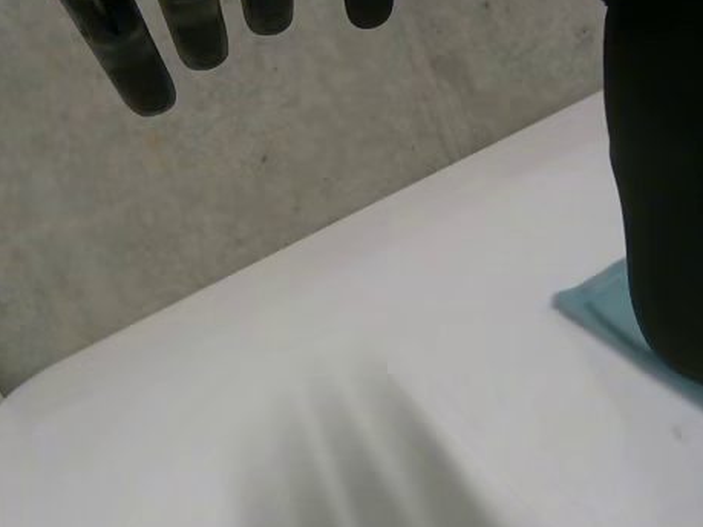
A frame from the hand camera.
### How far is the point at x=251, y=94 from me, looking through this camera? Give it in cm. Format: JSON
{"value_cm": 65.0}

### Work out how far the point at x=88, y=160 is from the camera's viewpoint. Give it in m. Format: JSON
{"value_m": 0.629}

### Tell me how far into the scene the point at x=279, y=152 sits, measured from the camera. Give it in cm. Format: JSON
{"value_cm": 67.2}

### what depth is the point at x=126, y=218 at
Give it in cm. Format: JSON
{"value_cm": 65.1}

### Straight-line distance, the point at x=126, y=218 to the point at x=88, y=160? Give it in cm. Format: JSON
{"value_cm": 6.9}

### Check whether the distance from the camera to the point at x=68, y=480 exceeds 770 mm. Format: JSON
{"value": false}

